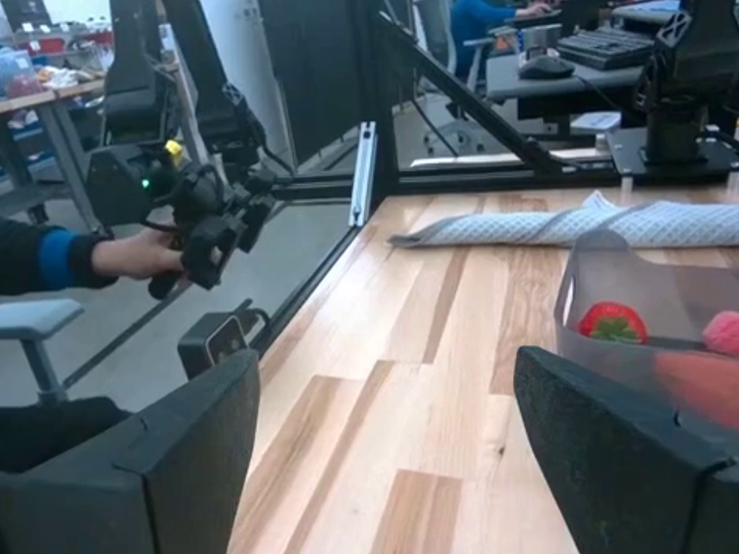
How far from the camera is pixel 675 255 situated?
46.7cm

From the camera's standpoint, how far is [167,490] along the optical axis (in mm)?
61

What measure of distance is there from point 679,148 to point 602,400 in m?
0.647

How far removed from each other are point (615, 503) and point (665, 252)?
0.466 metres

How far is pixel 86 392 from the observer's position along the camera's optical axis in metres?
1.848

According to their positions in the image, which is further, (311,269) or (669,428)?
(311,269)

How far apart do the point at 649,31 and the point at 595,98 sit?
34.5cm

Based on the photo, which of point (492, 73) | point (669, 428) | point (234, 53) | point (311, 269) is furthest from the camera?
point (234, 53)

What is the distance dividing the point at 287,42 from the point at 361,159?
333.2 centimetres

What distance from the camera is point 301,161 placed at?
12.712 ft

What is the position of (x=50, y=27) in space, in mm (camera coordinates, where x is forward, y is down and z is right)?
(4221, -2179, -2783)

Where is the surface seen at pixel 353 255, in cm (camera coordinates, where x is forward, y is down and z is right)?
(56.6, -2.3, -1.8)

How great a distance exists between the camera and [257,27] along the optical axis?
3.764 meters

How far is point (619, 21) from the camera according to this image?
1262mm

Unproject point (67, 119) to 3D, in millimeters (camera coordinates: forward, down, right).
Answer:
(3060, -996, -1903)

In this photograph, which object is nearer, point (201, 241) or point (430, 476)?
point (430, 476)

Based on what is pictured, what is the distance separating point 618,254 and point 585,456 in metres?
0.302

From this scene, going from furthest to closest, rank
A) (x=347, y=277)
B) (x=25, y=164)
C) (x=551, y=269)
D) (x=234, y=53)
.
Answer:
(x=234, y=53) → (x=25, y=164) → (x=347, y=277) → (x=551, y=269)

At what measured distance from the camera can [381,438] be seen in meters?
0.319

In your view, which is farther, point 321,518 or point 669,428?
point 321,518

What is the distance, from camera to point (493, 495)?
27.2cm

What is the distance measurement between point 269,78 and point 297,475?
4.035 meters

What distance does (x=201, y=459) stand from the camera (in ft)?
0.234
